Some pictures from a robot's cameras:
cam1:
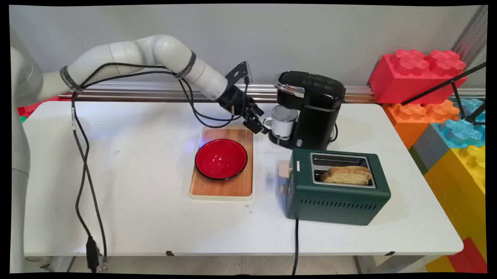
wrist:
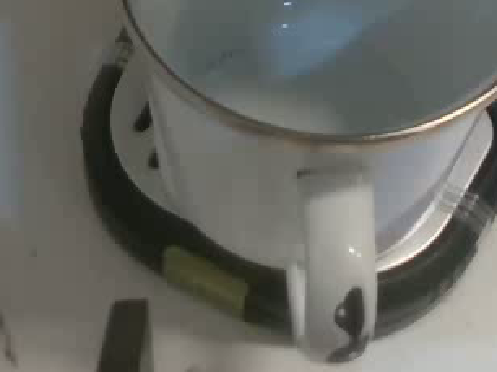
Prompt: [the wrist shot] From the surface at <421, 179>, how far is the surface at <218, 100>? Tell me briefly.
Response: Approximately 4.6 centimeters.

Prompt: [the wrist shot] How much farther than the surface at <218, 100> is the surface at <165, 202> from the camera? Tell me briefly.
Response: by 4.6 centimeters

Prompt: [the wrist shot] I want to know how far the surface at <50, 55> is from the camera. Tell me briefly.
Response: Approximately 29.9 centimeters.

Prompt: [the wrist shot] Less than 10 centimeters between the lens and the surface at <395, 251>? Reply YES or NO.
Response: NO.

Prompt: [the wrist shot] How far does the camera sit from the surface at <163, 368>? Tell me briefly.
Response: The camera is 25.7 centimeters from the surface at <163, 368>.

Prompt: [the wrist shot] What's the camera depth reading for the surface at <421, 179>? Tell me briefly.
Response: I'd estimate 21.1 centimeters.

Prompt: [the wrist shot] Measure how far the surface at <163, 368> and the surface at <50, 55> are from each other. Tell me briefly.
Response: Just about 10.5 centimeters.

